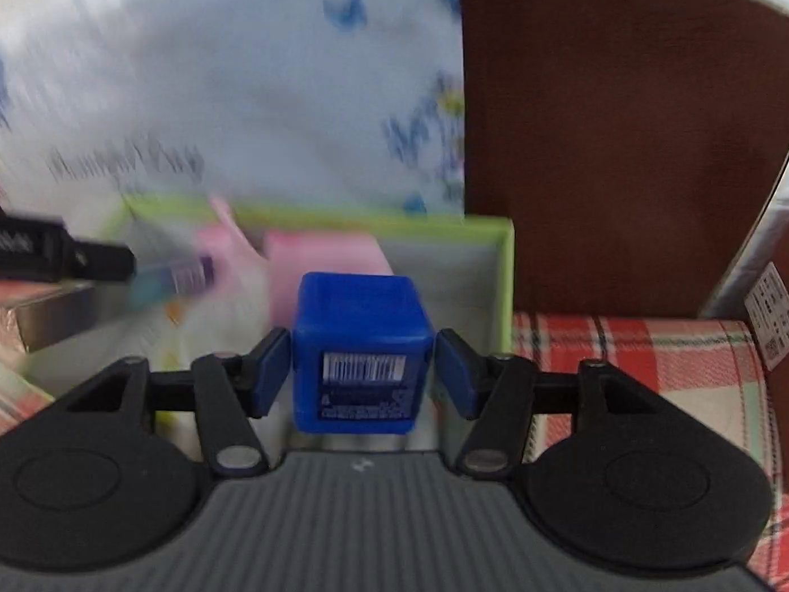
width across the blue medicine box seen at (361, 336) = 4.1 centimetres.
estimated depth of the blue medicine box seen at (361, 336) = 11.8 centimetres.
